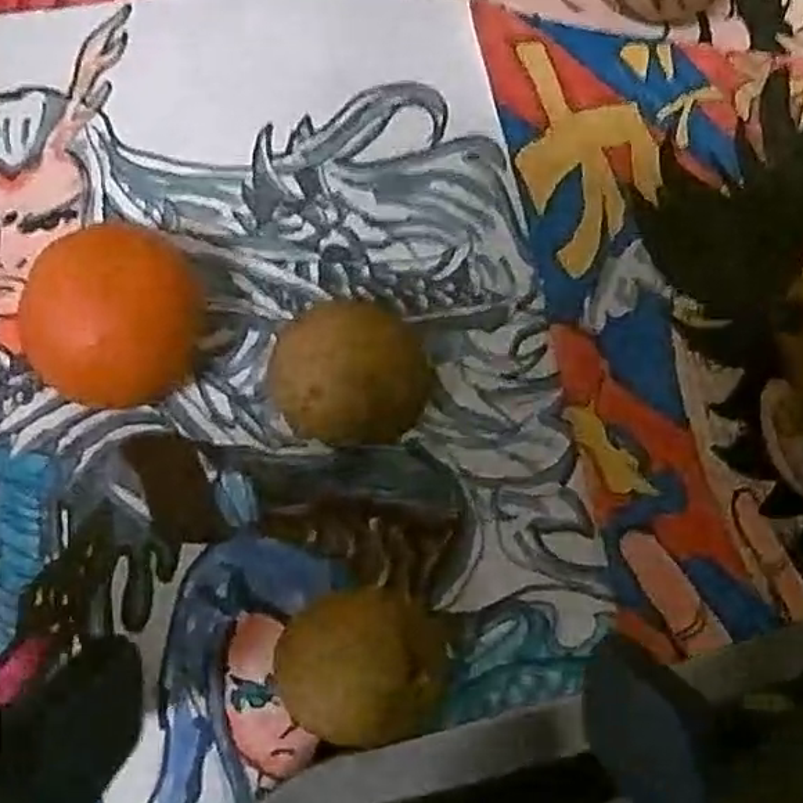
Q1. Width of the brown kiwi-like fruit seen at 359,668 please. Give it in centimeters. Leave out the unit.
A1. 2.9

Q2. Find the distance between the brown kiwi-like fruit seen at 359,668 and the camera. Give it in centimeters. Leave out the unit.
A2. 15.8

